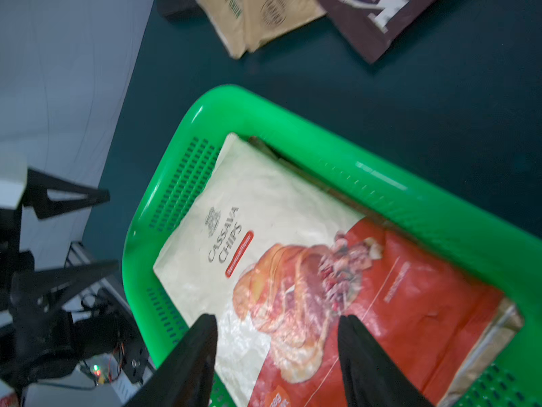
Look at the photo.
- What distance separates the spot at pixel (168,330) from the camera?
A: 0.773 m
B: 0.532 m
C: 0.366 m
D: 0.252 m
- D
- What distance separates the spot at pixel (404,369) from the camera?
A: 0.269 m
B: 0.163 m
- B
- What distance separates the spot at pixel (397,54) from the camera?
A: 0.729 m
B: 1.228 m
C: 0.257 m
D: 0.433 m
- C
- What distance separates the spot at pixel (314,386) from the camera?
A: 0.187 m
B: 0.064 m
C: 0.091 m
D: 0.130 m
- A
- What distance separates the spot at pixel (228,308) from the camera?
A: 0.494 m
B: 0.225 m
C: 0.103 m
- B
